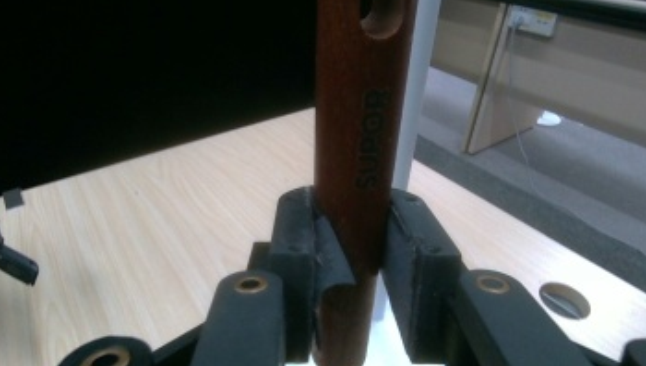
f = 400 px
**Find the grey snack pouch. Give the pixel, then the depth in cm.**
not visible

